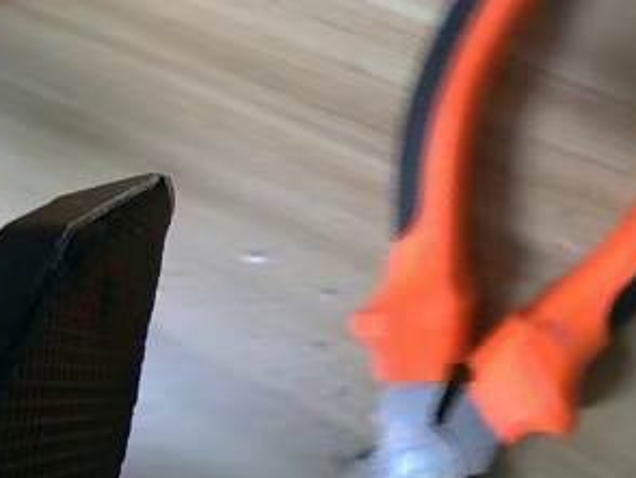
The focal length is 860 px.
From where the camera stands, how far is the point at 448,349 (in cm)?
15.3

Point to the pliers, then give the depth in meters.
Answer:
(580, 306), 0.144 meters

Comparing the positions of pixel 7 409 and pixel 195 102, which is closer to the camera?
pixel 7 409

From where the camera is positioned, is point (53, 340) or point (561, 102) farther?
point (561, 102)

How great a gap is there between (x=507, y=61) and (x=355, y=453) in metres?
0.080

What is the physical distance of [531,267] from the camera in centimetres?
15.4

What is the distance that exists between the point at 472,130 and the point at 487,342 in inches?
1.49

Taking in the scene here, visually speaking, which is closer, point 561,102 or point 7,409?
point 7,409

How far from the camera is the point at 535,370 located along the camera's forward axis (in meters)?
0.146

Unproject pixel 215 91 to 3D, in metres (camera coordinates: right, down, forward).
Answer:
(-0.021, -0.030, 0.174)

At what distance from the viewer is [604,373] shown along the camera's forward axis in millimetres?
151

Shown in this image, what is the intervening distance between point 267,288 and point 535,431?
2.26 inches

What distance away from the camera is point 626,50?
147 mm

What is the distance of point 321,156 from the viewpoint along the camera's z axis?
0.548 ft

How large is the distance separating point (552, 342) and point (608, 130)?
3.9 centimetres

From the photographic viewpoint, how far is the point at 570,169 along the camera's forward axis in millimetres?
151

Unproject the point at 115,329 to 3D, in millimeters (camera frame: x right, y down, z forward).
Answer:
(-19, 9, 86)

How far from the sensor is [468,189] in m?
0.156
